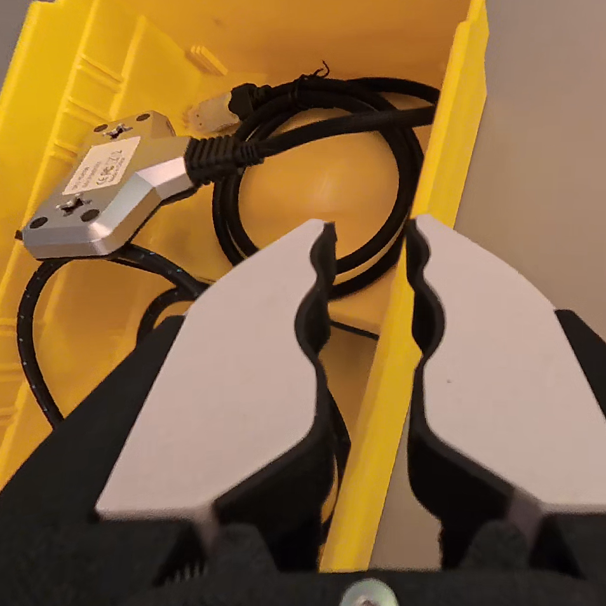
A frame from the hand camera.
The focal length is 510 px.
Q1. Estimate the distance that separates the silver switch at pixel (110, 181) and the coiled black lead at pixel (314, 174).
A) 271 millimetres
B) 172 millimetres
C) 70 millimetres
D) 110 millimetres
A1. D

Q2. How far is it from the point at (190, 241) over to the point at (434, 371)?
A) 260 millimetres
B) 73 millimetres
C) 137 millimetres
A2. A

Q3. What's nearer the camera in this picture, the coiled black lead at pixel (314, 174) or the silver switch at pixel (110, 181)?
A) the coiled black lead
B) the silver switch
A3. B

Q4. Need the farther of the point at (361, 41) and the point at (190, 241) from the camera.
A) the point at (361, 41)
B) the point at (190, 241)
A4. B

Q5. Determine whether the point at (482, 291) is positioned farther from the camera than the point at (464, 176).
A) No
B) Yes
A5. A

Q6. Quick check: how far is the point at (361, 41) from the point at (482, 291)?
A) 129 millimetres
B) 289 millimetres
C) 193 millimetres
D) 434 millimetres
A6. C

